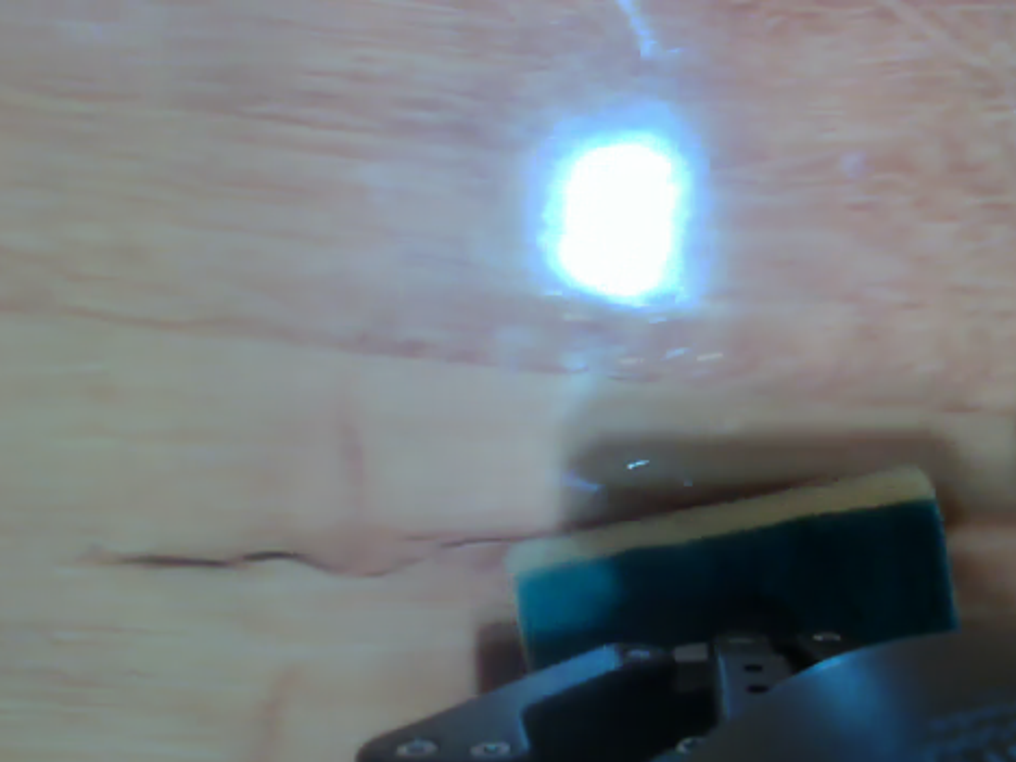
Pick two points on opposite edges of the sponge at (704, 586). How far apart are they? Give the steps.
True size ≈ 8.9 cm
Opposite edges: (519, 617), (946, 546)
Apparent size = √((946 - 519)² + (617 - 546)²) = 433 px
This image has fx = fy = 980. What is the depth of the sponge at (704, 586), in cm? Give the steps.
Distance from the camera = focal length · true size / apparent size = 980 · 8.9 / 433 = 20.1 cm
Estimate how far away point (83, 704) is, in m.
0.248
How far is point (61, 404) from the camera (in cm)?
24.3
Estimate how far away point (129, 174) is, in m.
0.239
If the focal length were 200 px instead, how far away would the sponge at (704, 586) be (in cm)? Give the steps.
Distance from the camera = focal length · true size / apparent size = 200 · 8.9 / 433 = 4.1 cm
